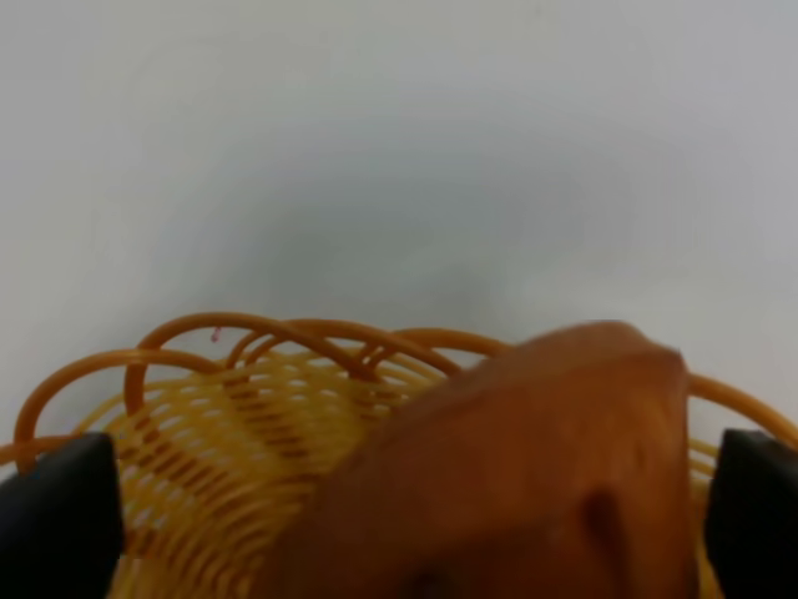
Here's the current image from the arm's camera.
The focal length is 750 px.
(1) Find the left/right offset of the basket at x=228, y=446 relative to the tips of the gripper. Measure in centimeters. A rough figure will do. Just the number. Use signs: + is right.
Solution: -4
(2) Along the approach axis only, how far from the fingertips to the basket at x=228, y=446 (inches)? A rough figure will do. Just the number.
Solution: 2
